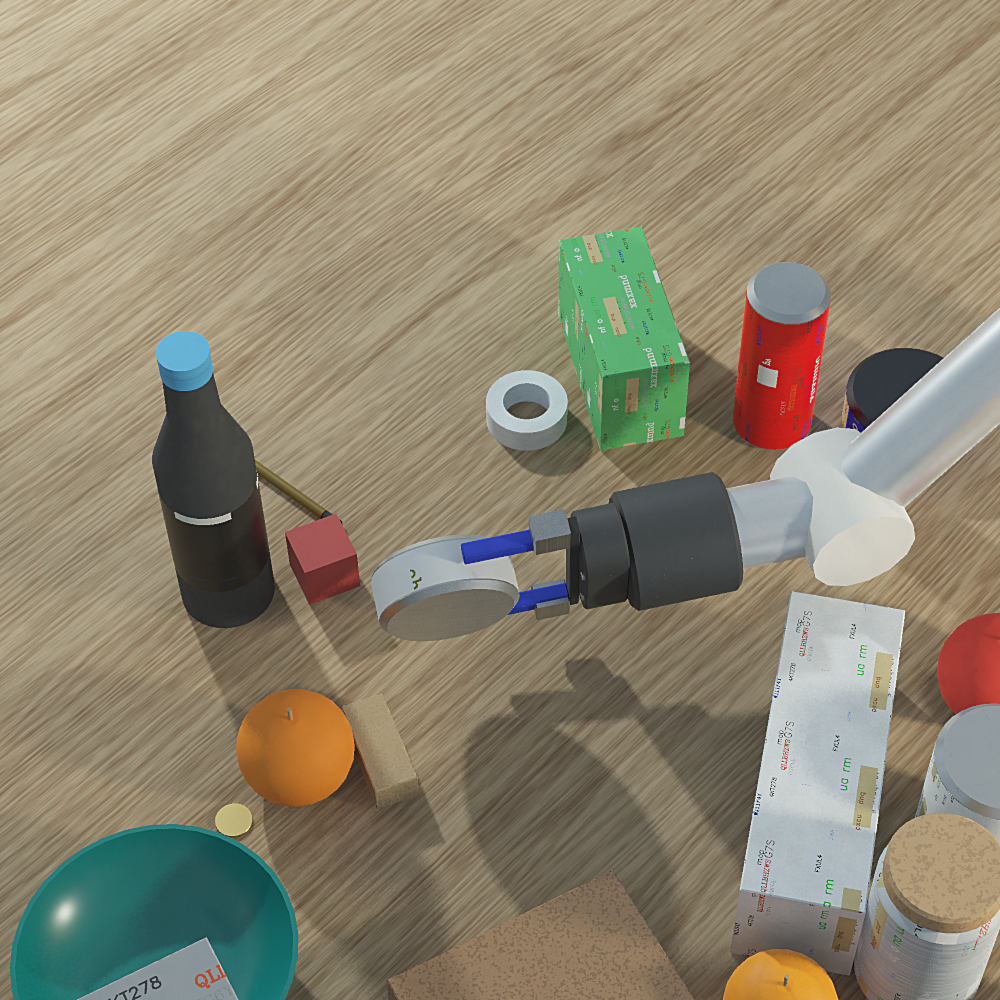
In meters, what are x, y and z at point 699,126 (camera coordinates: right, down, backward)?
(0.151, -0.283, -1.676)

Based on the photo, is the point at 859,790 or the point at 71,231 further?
the point at 71,231

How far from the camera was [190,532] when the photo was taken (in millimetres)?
1323

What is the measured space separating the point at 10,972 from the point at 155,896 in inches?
3.86

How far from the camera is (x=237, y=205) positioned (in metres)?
1.631

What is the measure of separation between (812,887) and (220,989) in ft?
1.154

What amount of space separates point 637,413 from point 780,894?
383mm

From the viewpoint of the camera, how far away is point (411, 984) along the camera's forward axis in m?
1.218

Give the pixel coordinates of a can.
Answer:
(780, 354)

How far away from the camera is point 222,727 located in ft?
4.449

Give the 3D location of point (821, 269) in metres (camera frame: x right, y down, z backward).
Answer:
(0.230, -0.165, -1.584)

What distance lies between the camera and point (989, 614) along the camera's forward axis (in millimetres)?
1332

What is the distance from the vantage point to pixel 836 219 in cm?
161.5

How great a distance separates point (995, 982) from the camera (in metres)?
1.247

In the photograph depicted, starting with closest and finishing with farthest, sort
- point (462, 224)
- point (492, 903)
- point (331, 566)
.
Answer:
point (492, 903) → point (331, 566) → point (462, 224)

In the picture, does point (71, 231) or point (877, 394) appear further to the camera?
point (71, 231)

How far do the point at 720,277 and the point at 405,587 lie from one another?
0.423 metres

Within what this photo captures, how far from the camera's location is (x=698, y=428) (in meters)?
1.496
